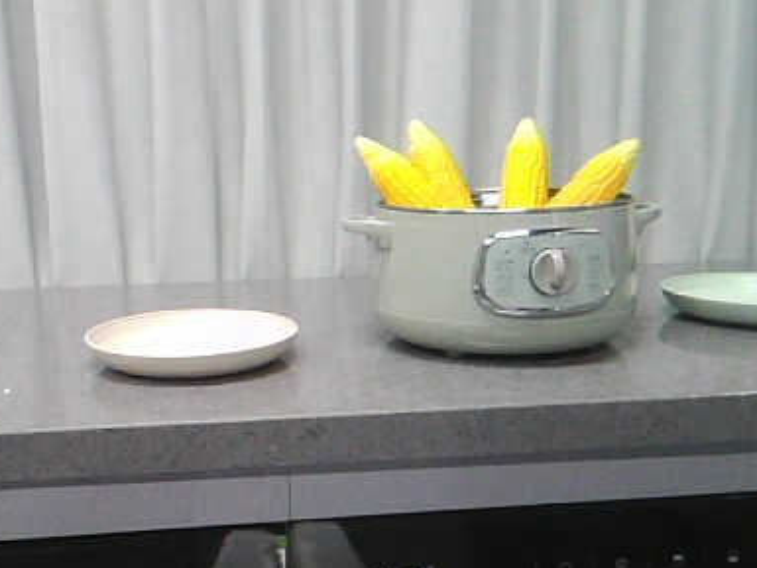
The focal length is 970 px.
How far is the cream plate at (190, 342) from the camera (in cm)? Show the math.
Actual size ≈ 17.9 cm
Endpoints: (87, 342), (290, 342)
Apparent size = 290 − 87 = 203 px
Distance = focal length × actual size ÷ apparent size = 970 × 17.9 ÷ 203 = 85.5 cm
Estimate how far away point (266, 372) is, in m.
0.858
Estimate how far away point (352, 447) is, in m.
0.743
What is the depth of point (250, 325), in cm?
96.4
